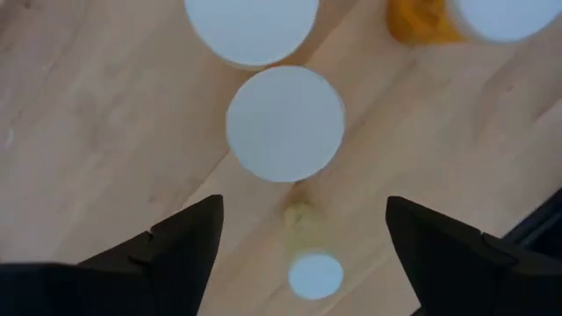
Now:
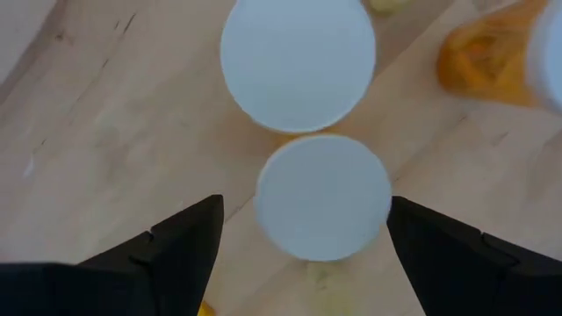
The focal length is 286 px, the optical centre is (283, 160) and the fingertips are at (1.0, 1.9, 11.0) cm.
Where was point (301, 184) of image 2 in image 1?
[267, 112]
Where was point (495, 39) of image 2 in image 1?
out of view
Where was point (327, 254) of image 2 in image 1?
[293, 174]
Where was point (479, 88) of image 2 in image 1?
[421, 29]
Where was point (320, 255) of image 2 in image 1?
[288, 175]
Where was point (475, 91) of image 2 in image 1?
[418, 33]
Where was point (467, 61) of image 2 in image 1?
[408, 5]
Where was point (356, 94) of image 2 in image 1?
[306, 24]
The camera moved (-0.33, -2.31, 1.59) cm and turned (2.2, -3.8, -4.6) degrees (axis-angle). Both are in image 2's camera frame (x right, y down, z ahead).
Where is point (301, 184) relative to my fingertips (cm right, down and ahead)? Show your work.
Match in image 1: (267, 112)
Lens distortion: small
Without the rotation = (267, 112) rotated by (-2.2, 3.8, 4.6) degrees = (289, 123)
Parallax in y = 123 − 184 = -61 px
Pixels from centre = 123 − 160 = -37 px
Depth = (focal length × move down − pixels from centre × move ahead) / parallax = (286 × (-2.31) − (-37) × 1.59) / (-61) = (-660.66 − (-58.83)) / (-61) = -601.83 / (-61) = 9.9 cm
Right of the camera = (x − centre x) × depth / focal length = (301 − 283) × 9.9 / 286 = 0.6 cm
Down from the camera = (y − centre y) × depth / focal length = (184 − 160) × 9.9 / 286 = 0.8 cm
From the fingertips = (right, down, depth) − fingertips = (0.6, 0.8, 9.9) − (1.0, 1.9, 11.0) = (-0.4, -1.1, -1.1) cm
Between the fingers? maybe
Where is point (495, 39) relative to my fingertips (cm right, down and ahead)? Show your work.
Match in image 1: out of view, so can't triangulate
Estimated depth ≈ 10.7 cm
Right of the camera ≈ 8.1 cm
Down from the camera ≈ -4.6 cm
From the fingertips = (right, down, depth) − fingertips = (8.1, -4.6, 10.7) − (1.0, 1.9, 11.0) = (7.1, -6.5, -0.3) cm
Between the fingers? no
